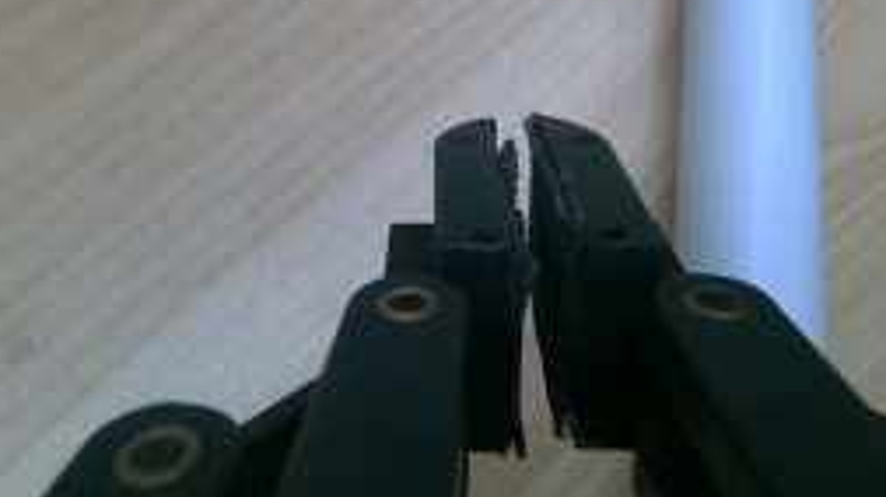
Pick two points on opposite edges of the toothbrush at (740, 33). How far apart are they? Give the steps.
True size ≈ 2.4 cm
Edges: (686, 35), (815, 32)
Size in the image = √((815 - 686)² + (35 - 32)²) = 129 px
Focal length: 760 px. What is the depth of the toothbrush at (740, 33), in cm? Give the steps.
Depth = focal length × true size / size in the image = 760 × 2.4 / 129 = 14.1 cm
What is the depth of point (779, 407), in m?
0.057
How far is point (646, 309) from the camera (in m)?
0.075
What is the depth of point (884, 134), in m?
0.158
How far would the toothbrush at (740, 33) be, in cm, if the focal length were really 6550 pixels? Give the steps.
Depth = focal length × true size / size in the image = 6550 × 2.4 / 129 = 121.9 cm
